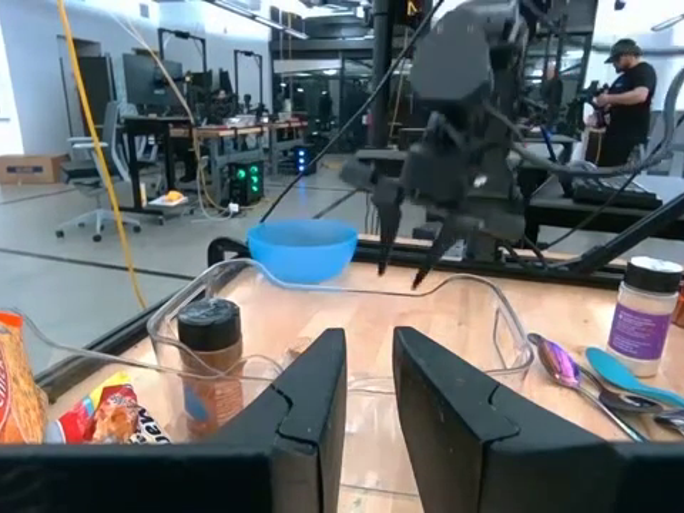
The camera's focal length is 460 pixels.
What's the range from the camera to the spot at pixel (84, 240) (metres)? A rough figure will do. Just the number.
Answer:
3.6
Going by depth from the camera, is the spot at pixel (329, 391) the nearer one relative to the spot at pixel (339, 93)?
Answer:
Yes.
Which is nearer in depth, the spot at pixel (478, 148) or the spot at pixel (157, 238)?
Answer:
spot at pixel (478, 148)
